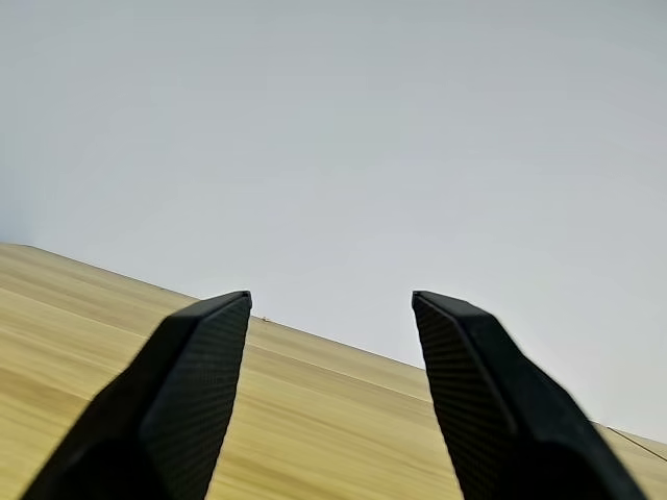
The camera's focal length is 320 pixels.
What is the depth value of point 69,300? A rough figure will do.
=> Point 69,300 lies at roughly 51 cm from the camera.
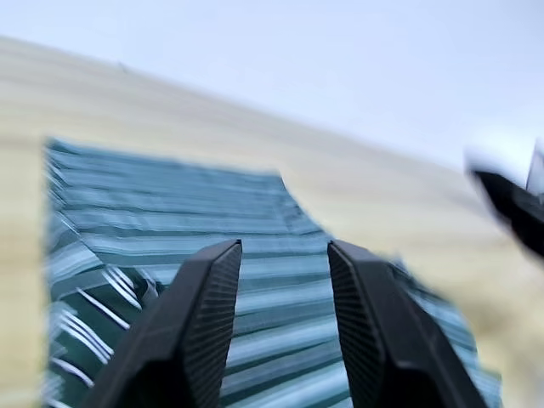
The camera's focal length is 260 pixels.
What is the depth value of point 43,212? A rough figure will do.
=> Point 43,212 lies at roughly 21 cm from the camera.
